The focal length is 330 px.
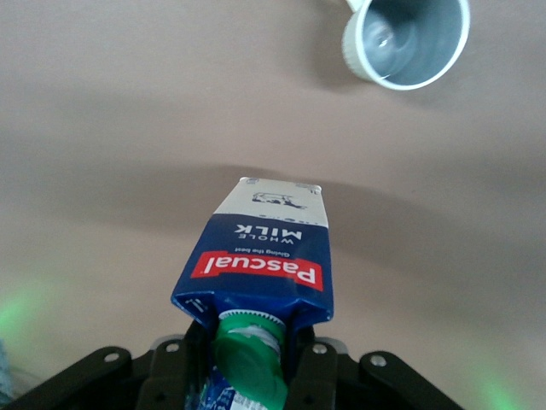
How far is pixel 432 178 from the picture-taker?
0.380m

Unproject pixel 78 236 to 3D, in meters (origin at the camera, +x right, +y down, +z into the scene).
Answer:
(-0.260, 0.036, 0.432)

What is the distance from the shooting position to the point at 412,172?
37.9cm

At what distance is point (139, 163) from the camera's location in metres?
0.391

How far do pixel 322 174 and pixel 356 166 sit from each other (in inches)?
1.53

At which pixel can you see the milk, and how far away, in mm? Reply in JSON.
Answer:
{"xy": [260, 270], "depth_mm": 138}

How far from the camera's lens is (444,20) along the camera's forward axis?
267mm

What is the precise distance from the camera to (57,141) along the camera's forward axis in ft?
1.269

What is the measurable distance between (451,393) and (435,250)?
253 mm

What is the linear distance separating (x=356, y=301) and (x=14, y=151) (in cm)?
46.7

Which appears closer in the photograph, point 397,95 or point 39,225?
point 397,95

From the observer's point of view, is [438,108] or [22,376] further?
[22,376]

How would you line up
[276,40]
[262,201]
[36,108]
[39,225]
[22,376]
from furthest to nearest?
[22,376] → [39,225] → [36,108] → [276,40] → [262,201]

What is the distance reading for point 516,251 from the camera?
0.409 metres

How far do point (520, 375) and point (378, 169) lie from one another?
389 millimetres

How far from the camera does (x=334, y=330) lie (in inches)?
18.33

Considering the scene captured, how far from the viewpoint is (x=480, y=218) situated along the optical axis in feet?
1.296

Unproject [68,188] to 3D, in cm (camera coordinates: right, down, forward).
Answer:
(-25.8, -2.5, 40.8)
